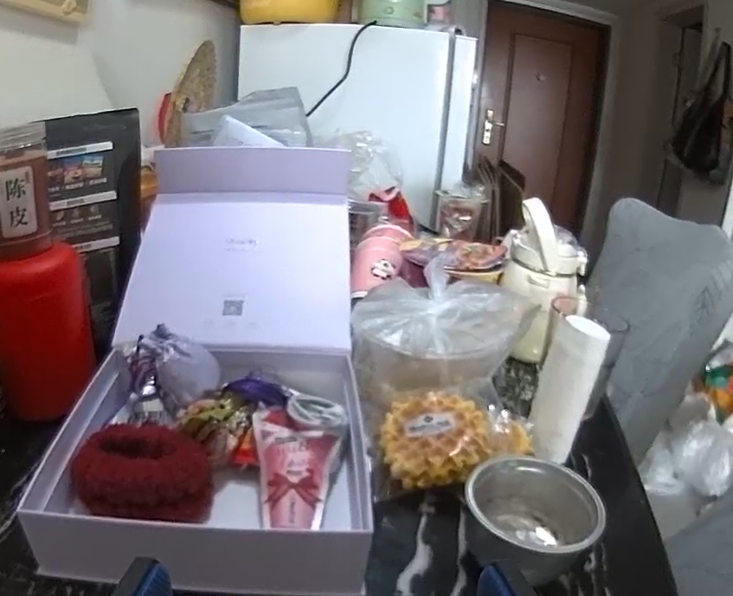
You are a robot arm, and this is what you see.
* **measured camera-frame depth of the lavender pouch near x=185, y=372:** 39.7 cm
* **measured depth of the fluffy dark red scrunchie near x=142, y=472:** 31.0 cm
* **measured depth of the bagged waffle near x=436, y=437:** 39.3 cm
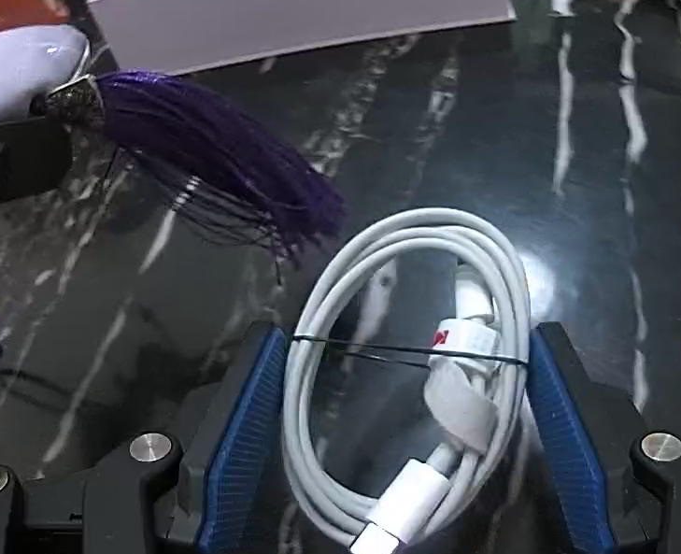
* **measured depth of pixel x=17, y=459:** 18.3 cm
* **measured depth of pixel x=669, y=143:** 19.0 cm
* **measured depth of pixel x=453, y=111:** 22.8 cm
